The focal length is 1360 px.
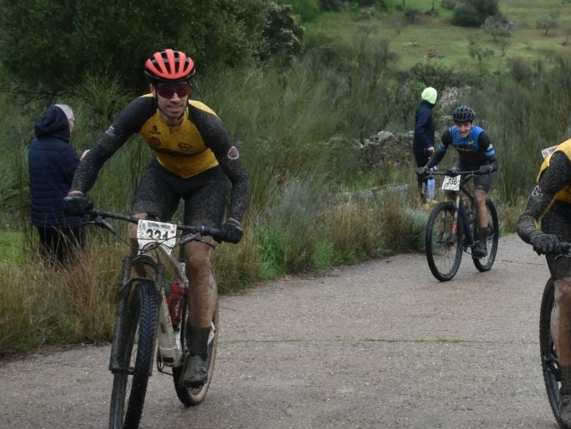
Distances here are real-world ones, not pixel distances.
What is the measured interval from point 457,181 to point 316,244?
2274mm

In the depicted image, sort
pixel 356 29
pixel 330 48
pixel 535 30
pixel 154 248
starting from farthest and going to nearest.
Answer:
pixel 535 30
pixel 356 29
pixel 330 48
pixel 154 248

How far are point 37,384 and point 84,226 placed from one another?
402 cm

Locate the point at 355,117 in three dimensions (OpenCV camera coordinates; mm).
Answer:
(1584, -2178, 30829)

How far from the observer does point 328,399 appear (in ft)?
27.6

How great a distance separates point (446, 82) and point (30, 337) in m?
33.2

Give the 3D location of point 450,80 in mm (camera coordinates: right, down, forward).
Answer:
(5178, -4207, 42782)

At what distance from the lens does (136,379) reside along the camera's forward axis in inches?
267

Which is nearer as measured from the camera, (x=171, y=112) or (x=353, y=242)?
(x=171, y=112)

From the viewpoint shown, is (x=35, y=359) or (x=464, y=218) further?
(x=464, y=218)

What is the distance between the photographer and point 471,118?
14.5 metres

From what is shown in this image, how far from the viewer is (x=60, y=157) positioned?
12.0 m

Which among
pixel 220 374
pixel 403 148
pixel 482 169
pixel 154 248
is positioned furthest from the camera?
pixel 403 148

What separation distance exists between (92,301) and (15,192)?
3.90 meters

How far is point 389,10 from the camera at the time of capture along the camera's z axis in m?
73.4

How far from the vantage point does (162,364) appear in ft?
25.2

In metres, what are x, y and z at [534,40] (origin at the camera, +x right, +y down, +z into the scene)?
(12.56, -8.82, 68.26)

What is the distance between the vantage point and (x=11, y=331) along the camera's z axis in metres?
10.1

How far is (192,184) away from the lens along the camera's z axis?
8140 millimetres

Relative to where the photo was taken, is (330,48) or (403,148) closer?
(403,148)

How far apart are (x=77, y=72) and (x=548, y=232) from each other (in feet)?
90.8

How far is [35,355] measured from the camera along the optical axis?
10.1 m

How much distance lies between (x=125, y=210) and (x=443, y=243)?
3413mm
